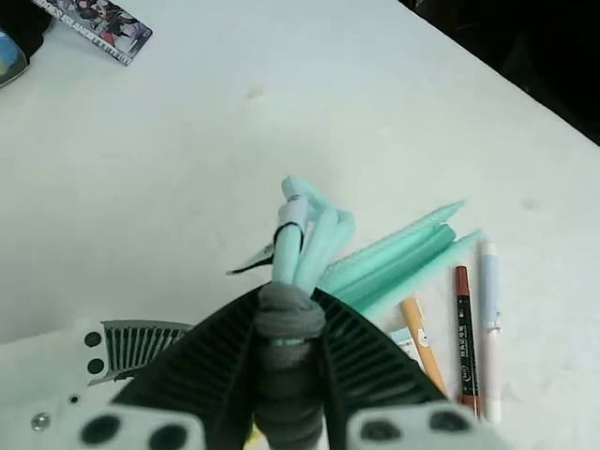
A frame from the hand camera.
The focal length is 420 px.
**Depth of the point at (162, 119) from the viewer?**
15.7 in, roughly.

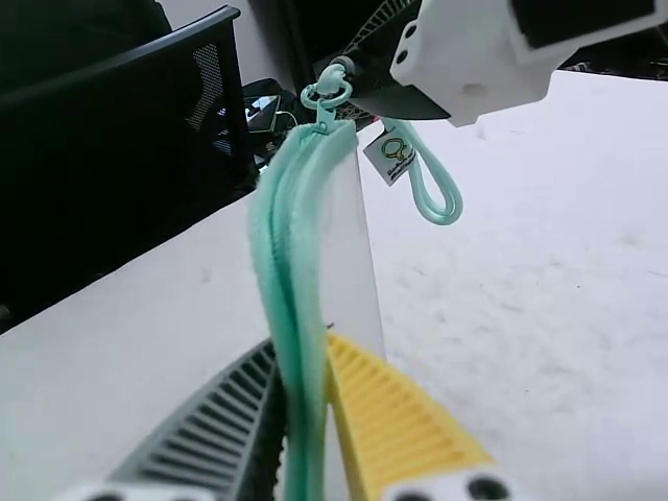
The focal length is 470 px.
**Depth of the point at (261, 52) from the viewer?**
83.5 in, roughly.

